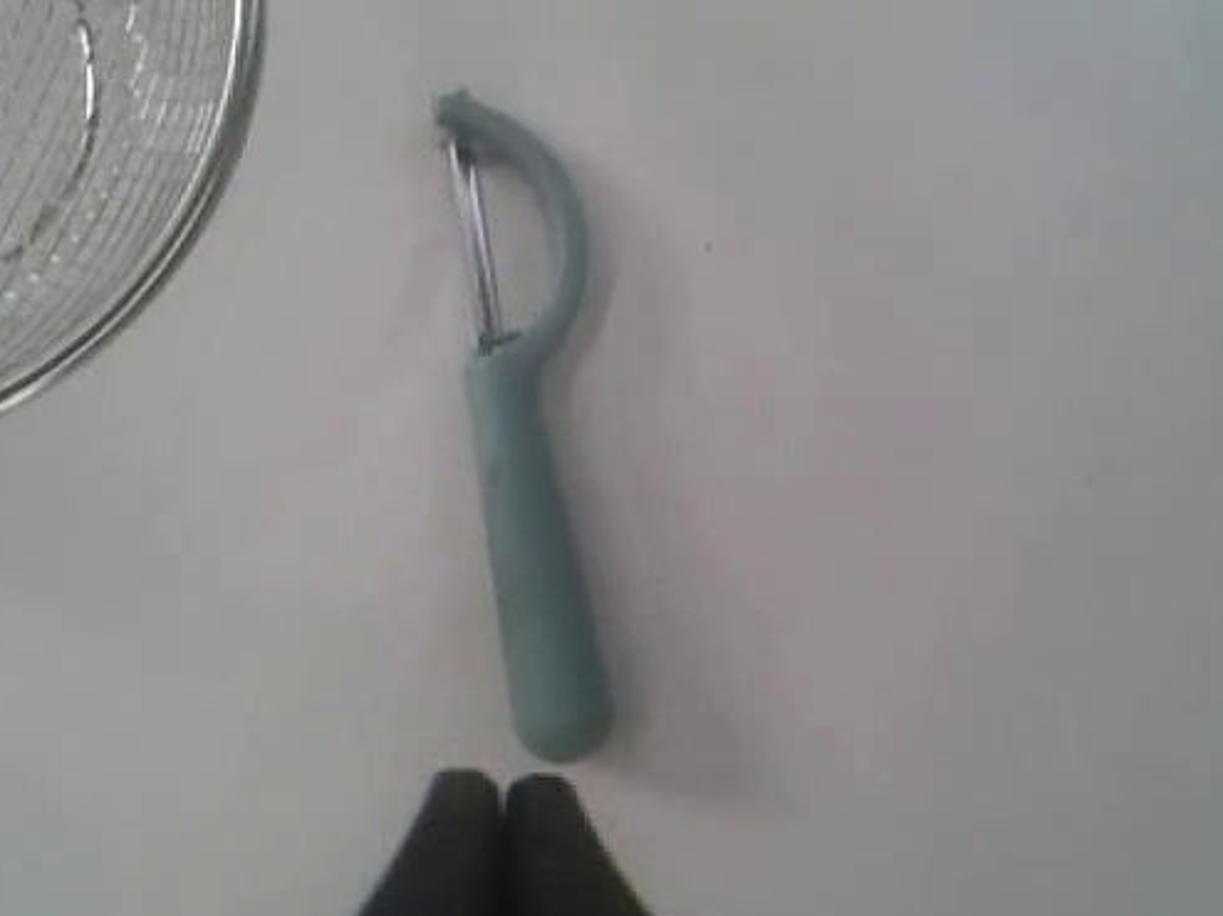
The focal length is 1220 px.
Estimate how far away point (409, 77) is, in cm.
29.9
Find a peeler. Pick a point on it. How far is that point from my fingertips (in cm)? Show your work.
Where the fingertips would meet: pixel (489, 864), depth ≈ 12.0 cm
Peeler: pixel (560, 699), depth ≈ 27.7 cm
Forward = object depth - fingertip depth = 27.7 - 12.0 = 15.7 cm
Right of the fingertips ≈ 1.5 cm
Down from the fingertips ≈ 0.4 cm
Straight-line distance = sqrt(forward^2 + right^2 + down^2) = sqrt(15.7^2 + 1.5^2 + 0.4^2) = 15.8 cm
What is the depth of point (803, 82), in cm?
30.2
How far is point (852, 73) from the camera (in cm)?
30.2
